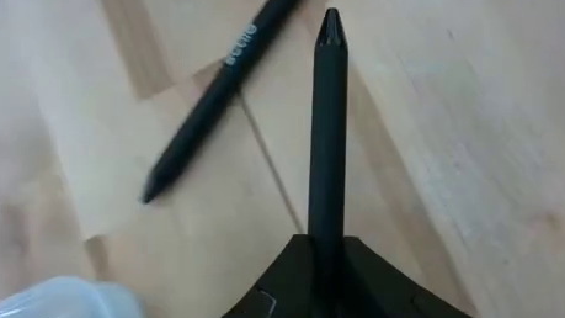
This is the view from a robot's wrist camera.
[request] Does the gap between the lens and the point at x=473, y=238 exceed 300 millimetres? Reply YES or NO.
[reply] NO
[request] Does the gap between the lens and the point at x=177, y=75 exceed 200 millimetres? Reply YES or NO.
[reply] NO
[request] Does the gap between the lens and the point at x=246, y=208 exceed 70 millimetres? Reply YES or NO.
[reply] YES
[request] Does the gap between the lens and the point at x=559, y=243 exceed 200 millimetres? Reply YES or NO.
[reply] NO
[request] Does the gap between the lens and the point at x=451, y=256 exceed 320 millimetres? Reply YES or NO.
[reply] NO
